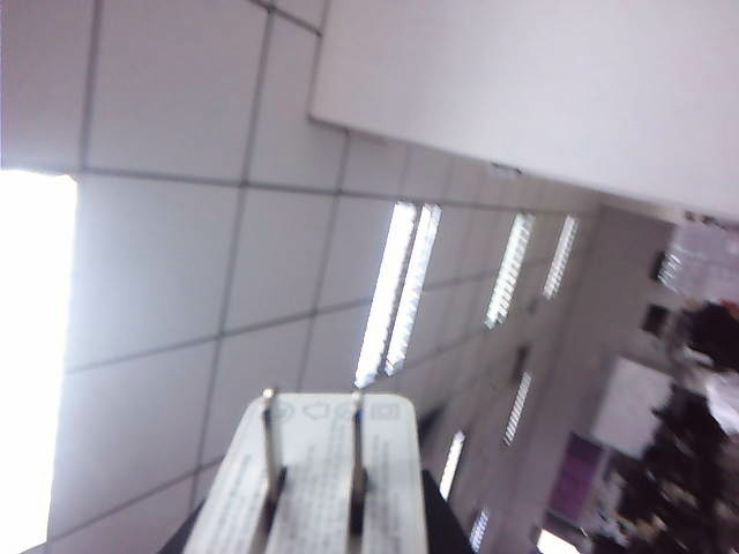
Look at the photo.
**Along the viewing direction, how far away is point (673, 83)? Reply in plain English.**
Approximately 1.38 m.

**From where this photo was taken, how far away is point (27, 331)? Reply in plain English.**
The depth is 1.41 m.

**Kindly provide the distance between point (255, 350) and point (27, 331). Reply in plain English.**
I get 0.94 m.

